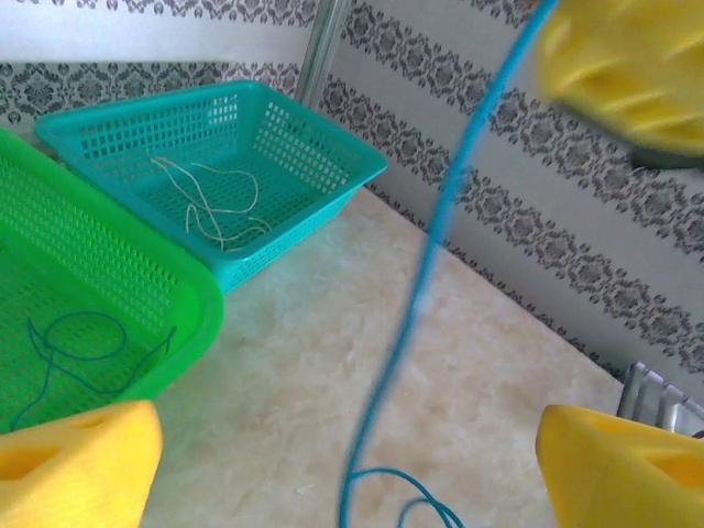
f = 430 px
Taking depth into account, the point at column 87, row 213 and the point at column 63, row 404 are 6.3 in apart.
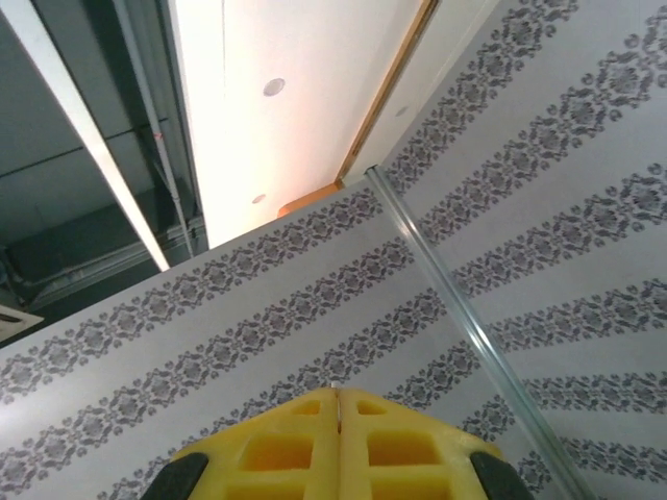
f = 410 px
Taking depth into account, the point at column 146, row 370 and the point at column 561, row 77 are 31.1 in apart.
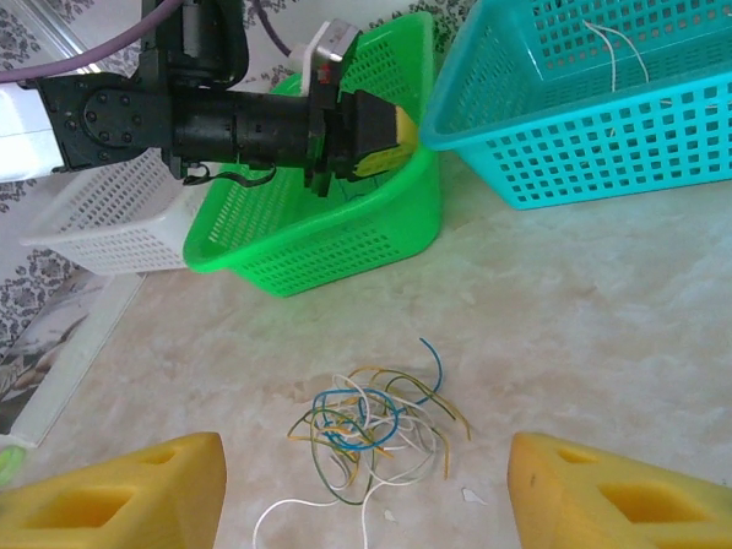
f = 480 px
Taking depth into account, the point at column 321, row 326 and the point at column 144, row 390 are 8.9 in apart.
